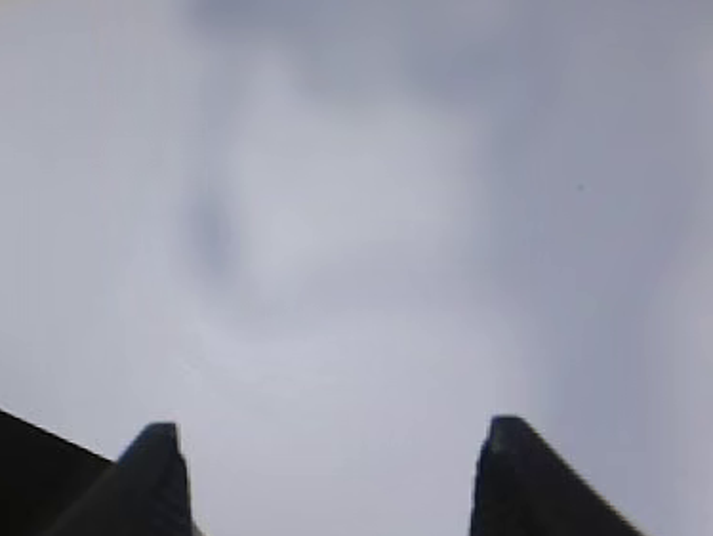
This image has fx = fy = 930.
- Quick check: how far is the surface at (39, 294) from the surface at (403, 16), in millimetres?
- Straight line: 147 mm.
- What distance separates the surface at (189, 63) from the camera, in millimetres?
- 290 mm.
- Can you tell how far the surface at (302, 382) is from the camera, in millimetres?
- That's 310 mm.
